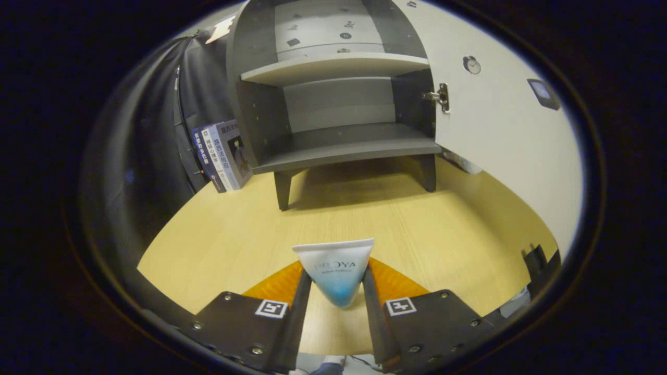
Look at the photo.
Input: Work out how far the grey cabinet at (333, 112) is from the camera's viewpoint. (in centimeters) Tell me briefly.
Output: The estimated depth of the grey cabinet at (333, 112) from the camera is 47.5cm.
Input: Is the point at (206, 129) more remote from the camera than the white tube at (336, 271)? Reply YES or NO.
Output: YES.
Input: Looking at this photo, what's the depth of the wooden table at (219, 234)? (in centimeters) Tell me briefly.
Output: The wooden table at (219, 234) has a depth from the camera of 32.2cm.
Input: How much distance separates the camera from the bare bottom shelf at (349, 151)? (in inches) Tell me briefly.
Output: In camera coordinates, the bare bottom shelf at (349, 151) has a depth of 11.6in.
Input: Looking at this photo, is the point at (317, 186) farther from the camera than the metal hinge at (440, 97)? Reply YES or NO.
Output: YES.
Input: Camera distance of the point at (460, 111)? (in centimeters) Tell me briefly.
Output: The distance from the camera to the point at (460, 111) is 17.6cm.
